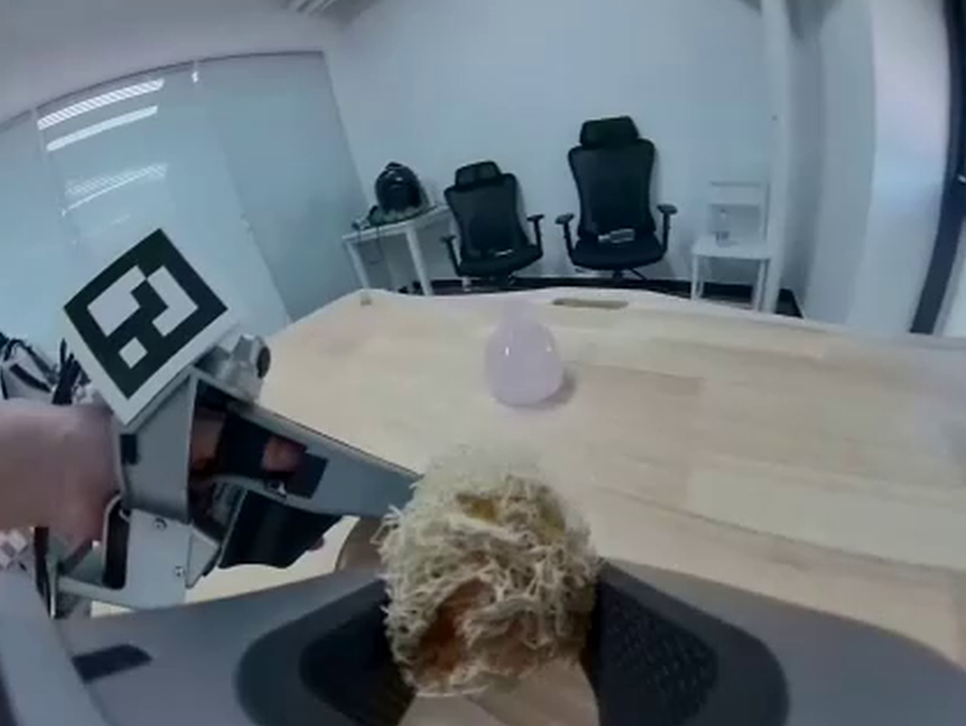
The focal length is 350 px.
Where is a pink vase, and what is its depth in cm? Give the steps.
Pixel: (521, 359)
Edge pixels: (503, 310), (535, 404)
Size in the image = sqrt((535 - 503)^2 + (404 - 310)^2) = 99 px
Physical size: about 9.3 cm
Depth = focal length * physical size / size in the image = 350 * 9.3 / 99 = 32.9 cm
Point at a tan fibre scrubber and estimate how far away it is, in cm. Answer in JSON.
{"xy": [491, 565], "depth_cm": 6.6}
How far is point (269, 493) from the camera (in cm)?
12.6
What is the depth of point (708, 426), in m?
0.259
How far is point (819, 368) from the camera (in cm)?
28.2
